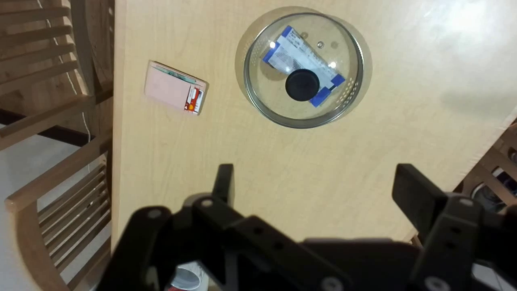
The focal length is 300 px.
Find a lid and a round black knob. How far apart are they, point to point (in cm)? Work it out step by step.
Lid: pixel (304, 65), depth ~ 51.3 cm
Round black knob: pixel (302, 82), depth ~ 46.7 cm
Difference in the image plane ~ 4.1 cm
Depth difference = 51.3 - 46.7 = 4.6 cm
Distance = sqrt(difference in the image plane**2 + depth difference**2) = sqrt(4.1**2 + 4.6**2) = 6.2 cm
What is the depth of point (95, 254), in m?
1.11
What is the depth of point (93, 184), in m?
1.03
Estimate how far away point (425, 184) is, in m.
0.13
